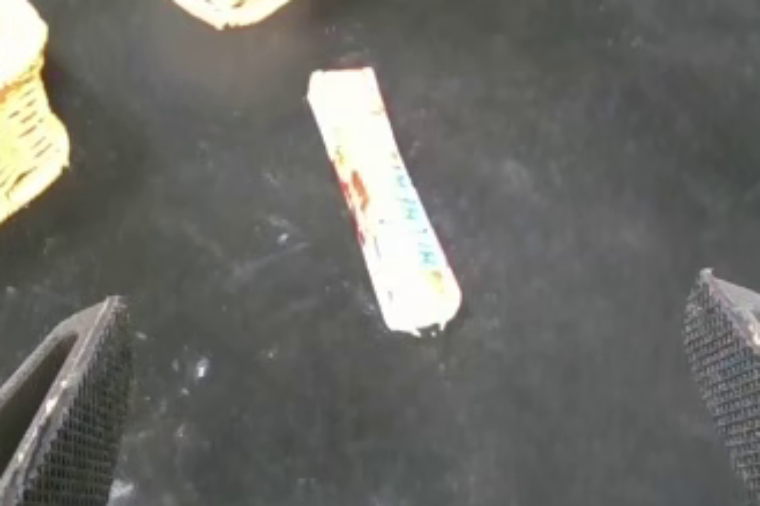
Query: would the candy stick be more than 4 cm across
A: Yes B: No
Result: B
